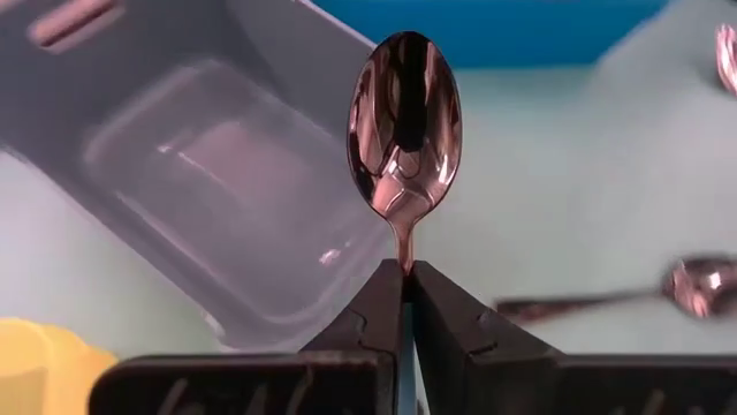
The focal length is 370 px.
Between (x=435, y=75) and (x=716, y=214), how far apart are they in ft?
0.925

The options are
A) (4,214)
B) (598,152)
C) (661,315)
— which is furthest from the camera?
(598,152)

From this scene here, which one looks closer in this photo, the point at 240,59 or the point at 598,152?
the point at 240,59

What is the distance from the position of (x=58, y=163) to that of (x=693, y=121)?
44.2cm

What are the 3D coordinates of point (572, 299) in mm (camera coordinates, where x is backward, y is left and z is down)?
(-226, -123, 54)

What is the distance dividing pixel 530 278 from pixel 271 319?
155mm

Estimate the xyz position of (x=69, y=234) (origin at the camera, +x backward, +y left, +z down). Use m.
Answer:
(-0.205, 0.168, 0.013)

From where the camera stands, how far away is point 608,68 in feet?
1.001

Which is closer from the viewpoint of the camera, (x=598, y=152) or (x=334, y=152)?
(x=334, y=152)

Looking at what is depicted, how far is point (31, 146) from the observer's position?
0.624ft

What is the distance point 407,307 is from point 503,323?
2.7 cm

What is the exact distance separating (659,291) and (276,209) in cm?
24.6

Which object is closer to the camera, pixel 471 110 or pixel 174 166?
pixel 174 166

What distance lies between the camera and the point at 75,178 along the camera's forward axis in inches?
8.24

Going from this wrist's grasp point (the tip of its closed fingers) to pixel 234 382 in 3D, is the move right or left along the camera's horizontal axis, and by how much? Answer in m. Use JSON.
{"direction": "left", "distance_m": 0.023}

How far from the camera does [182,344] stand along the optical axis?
0.190m

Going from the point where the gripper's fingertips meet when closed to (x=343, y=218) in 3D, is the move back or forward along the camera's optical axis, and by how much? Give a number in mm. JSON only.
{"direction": "forward", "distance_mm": 116}

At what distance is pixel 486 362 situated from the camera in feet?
0.177

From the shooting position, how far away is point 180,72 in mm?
244

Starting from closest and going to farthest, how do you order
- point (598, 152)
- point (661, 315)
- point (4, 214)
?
1. point (4, 214)
2. point (661, 315)
3. point (598, 152)

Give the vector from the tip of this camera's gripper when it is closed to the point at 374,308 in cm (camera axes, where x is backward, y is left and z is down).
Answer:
(3.6, 1.0, 0.0)

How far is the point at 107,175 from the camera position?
0.703 ft

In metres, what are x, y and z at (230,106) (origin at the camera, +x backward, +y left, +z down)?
(-0.243, 0.092, -0.068)

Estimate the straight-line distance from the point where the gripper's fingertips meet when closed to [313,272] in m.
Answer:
0.111

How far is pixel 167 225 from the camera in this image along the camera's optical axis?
0.209 metres

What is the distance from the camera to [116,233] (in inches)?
7.97
